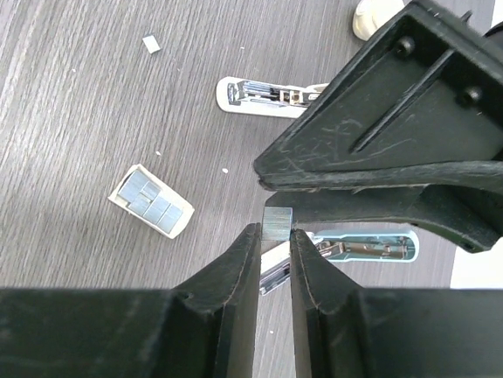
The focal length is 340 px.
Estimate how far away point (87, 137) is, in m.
0.236
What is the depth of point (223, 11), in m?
0.299
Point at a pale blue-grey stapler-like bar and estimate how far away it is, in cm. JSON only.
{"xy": [371, 246], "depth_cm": 32.7}
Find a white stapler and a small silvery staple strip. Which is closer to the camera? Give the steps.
White stapler: pixel (271, 95), depth ≈ 31.1 cm
Small silvery staple strip: pixel (278, 220), depth ≈ 14.7 cm
Comparison: 14.7 < 31.1
Answer: small silvery staple strip
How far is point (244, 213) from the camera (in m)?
0.323
